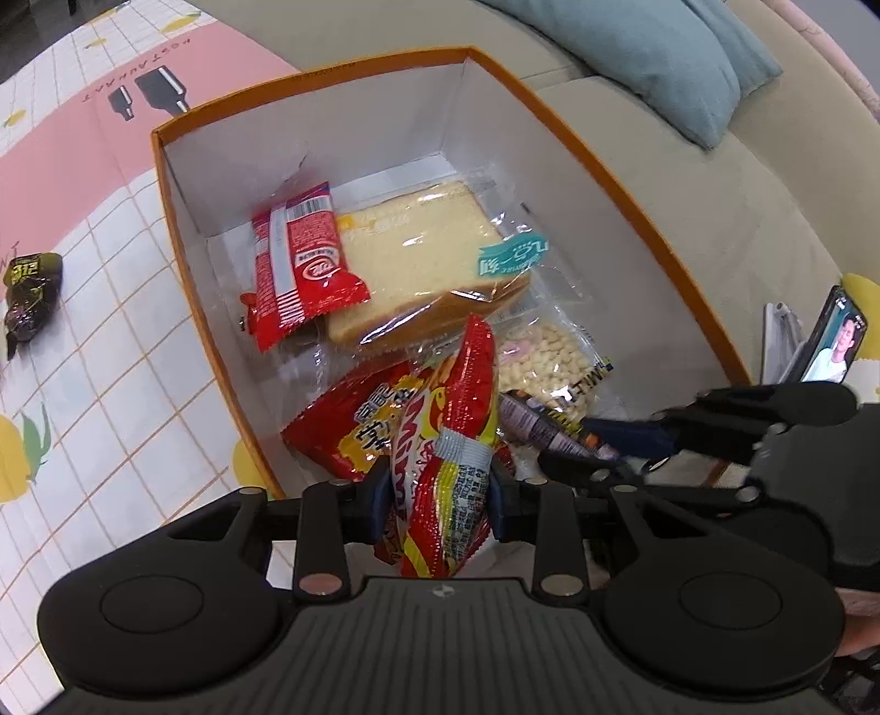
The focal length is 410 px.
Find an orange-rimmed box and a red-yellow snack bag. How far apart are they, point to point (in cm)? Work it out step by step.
Orange-rimmed box: at (407, 117), depth ≈ 25.2 cm
Red-yellow snack bag: at (441, 447), depth ≈ 11.4 cm
Gap in the image plane ≈ 20.2 cm
Depth gap = 25.2 - 11.4 = 13.8 cm
Total distance = √(gap in the image plane² + depth gap²) = √(20.2² + 13.8²) = 24.5 cm
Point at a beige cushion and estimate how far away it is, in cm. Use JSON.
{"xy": [731, 221], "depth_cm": 35.4}
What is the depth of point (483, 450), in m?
0.119
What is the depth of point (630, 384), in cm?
25.4
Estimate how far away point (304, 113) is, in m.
0.200
